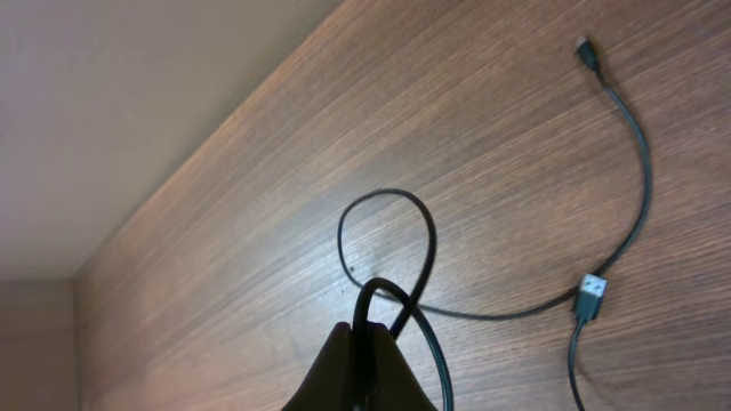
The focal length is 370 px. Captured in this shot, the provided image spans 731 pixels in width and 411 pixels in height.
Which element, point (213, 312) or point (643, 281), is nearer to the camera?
point (643, 281)

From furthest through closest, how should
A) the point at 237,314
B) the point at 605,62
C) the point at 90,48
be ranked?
1. the point at 237,314
2. the point at 90,48
3. the point at 605,62

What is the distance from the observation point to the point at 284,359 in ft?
1.348

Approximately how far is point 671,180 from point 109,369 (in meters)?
0.859

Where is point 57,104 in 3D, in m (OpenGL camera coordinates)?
(-0.342, 0.113, -0.413)

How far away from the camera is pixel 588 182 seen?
0.252 meters

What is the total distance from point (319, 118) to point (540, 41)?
8.85 inches

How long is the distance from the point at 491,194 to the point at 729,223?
13.6 centimetres

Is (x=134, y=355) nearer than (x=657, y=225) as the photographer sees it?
No

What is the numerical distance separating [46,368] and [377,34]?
89.3 cm

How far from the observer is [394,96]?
35.0 cm

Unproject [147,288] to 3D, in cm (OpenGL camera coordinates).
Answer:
(-35.5, -13.8, -61.1)

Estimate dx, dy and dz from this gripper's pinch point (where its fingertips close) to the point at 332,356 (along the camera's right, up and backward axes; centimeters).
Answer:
(-0.5, 0.5, 2.2)

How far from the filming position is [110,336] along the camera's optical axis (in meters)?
0.684

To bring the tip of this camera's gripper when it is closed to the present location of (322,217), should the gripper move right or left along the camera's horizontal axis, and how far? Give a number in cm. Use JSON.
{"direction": "left", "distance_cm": 4.1}

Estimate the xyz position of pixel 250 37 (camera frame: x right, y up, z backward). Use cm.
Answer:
(-12.5, 18.9, -41.4)

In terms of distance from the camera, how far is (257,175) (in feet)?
1.514

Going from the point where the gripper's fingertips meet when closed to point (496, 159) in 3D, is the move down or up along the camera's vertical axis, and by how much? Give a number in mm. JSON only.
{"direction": "up", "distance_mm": 71}

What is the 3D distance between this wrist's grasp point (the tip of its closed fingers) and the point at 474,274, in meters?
0.219

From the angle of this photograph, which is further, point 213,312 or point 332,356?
point 213,312

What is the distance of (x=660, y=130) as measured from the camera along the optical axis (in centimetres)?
23.0

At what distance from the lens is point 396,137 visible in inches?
13.59

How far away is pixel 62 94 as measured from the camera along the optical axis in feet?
1.320

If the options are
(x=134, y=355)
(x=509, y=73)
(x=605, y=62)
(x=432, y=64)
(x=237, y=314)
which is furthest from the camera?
(x=134, y=355)

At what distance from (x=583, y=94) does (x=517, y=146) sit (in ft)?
0.179

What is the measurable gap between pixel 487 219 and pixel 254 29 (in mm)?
320

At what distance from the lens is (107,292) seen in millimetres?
705
